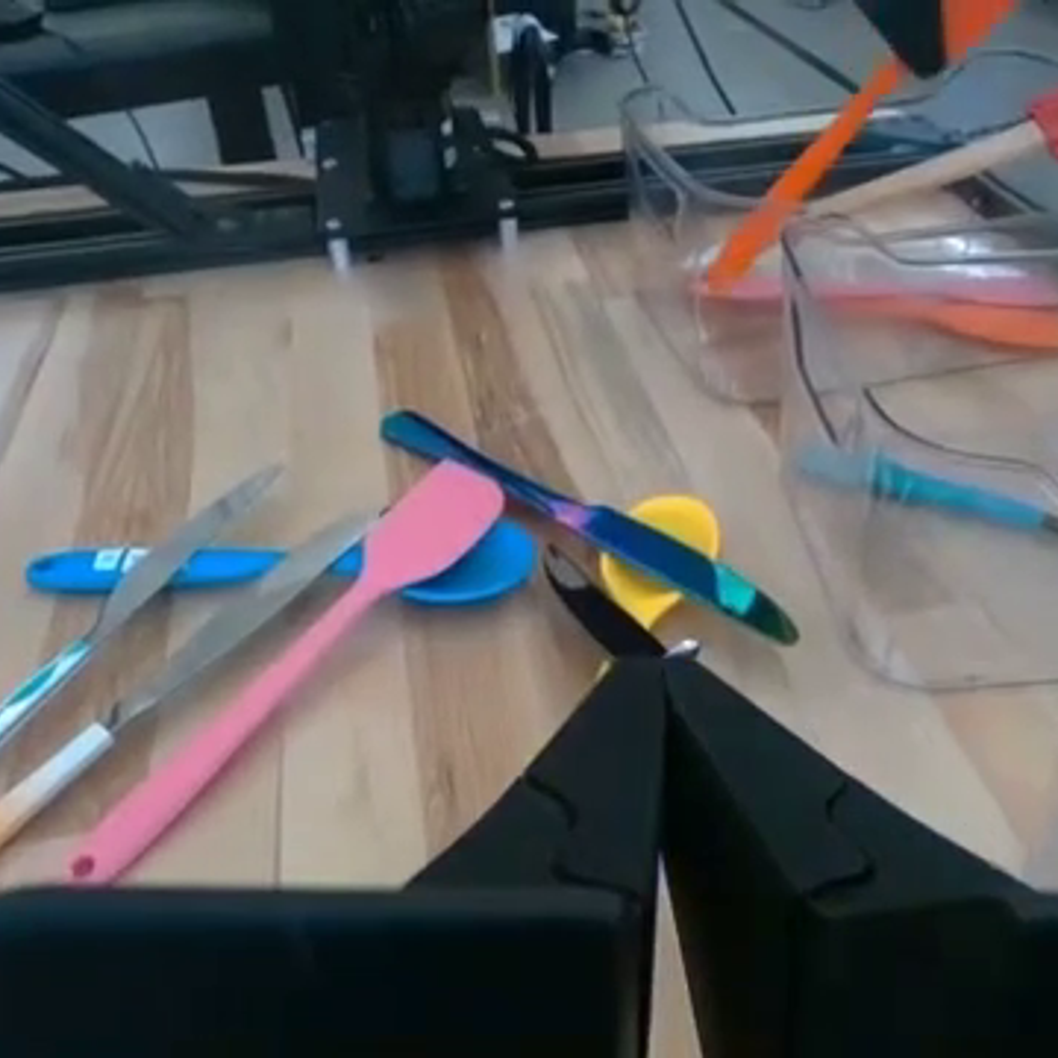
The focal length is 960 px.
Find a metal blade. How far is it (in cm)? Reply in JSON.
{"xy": [304, 568], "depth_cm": 36.5}
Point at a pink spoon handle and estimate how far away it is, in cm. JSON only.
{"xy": [151, 806], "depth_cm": 29.7}
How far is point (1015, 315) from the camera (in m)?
0.513
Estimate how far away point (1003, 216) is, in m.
0.610
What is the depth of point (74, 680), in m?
0.343
